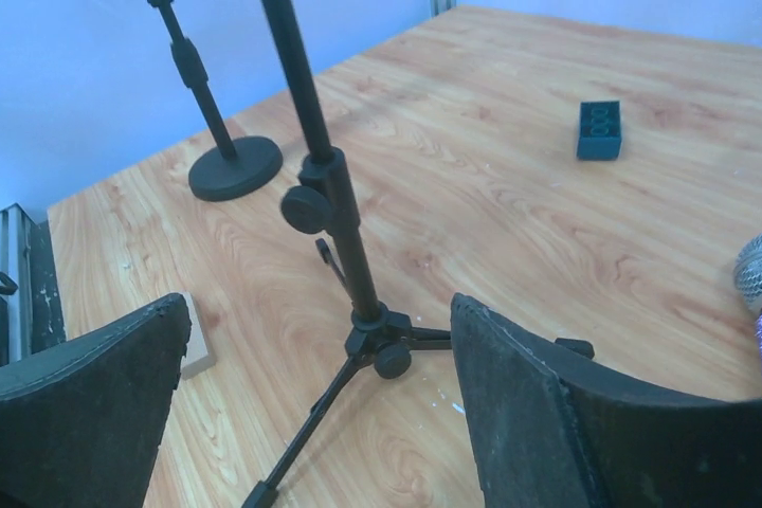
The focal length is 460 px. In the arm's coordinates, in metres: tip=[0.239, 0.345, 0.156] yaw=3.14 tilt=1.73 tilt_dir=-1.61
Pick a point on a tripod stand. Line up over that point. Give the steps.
Tripod stand: pixel (320, 209)
Going straight down, the gripper lands at: (388, 485)
Gap right in the image ≈ 0.000 m
Gap up in the image ≈ 0.054 m
Image right, in the arm's axes = (cos(yaw), sin(yaw)) = (cos(3.14), sin(3.14)) = (-1.000, 0.002)
Image up, in the arm's axes = (-sin(yaw), cos(yaw)) = (-0.002, -1.000)
Move = gap right * image right + gap up * image up = 0.000 * (-1.000, 0.002) + 0.054 * (-0.002, -1.000) = (0.000, -0.054) m
Goal = tip + move = (0.239, 0.345) + (0.000, -0.054) = (0.239, 0.291) m
Length of the move = sqrt(0.000^2 + (-0.054)^2) = 0.054 m
Lined up before moving (within 0.02 m)? 0.054 >= 0.02, so no
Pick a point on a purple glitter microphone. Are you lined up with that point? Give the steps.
Purple glitter microphone: pixel (759, 272)
Going straight down, the gripper lands at: (388, 485)
Gap right in the image ≈ 0.213 m
Gap up in the image ≈ 0.073 m
Image right, in the arm's axes = (cos(yaw), sin(yaw)) = (cos(3.14), sin(3.14)) = (-1.000, 0.002)
Image up, in the arm's axes = (-sin(yaw), cos(yaw)) = (-0.002, -1.000)
Move = gap right * image right + gap up * image up = 0.213 * (-1.000, 0.002) + 0.073 * (-0.002, -1.000) = (-0.213, -0.073) m
Goal = tip + move = (0.239, 0.345) + (-0.213, -0.073) = (0.026, 0.272) m
Length of the move = sqrt((-0.213)^2 + (-0.073)^2) = 0.225 m
Lined up (within 0.02 m)? 0.225 >= 0.02, so no
